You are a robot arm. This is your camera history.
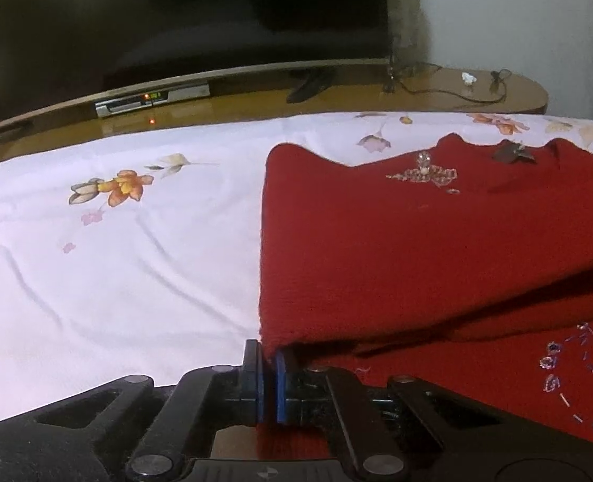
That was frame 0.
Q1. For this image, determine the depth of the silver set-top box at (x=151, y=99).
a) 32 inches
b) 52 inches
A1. a)

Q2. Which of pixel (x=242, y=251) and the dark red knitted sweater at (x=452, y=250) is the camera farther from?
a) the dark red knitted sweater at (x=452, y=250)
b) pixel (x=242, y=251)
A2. b)

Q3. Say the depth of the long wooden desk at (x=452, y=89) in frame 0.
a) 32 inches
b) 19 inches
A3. a)

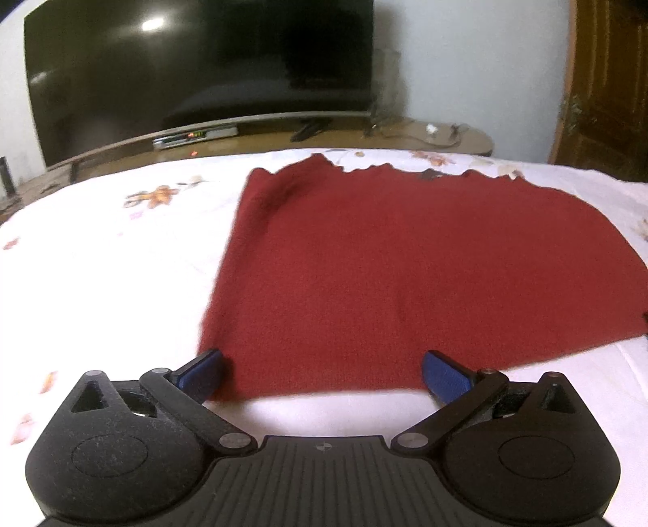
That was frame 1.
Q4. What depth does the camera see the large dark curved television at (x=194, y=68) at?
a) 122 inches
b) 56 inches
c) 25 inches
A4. c)

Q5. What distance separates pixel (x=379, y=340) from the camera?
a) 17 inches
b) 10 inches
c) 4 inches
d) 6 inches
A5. d)

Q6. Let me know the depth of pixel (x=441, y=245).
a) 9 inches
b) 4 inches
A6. a)

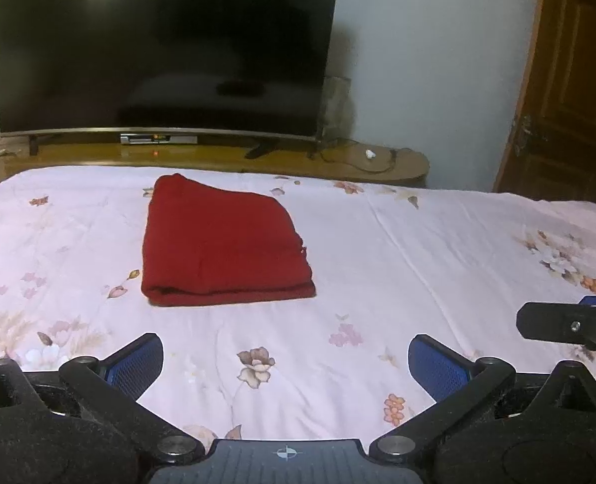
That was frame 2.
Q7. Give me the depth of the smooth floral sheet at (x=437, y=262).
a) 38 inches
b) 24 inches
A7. b)

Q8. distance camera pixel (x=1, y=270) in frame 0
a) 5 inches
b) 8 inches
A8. b)

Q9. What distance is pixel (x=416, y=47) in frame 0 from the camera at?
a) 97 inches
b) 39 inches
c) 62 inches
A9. b)

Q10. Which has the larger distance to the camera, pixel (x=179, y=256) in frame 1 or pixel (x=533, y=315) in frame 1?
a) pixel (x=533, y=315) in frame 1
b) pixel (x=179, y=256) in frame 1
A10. b)

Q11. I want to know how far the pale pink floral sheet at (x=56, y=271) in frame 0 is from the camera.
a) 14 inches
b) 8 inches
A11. b)

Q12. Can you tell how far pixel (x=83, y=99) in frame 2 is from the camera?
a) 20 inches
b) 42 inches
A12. b)

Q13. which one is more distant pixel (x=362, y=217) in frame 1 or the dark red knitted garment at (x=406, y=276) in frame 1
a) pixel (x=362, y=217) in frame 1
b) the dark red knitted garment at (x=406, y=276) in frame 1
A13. a)

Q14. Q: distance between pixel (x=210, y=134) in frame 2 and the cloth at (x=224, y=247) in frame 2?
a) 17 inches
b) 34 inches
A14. b)

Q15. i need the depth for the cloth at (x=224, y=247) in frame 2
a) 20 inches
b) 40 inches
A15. a)

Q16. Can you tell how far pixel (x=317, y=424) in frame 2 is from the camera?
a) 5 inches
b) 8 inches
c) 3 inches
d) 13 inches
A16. d)

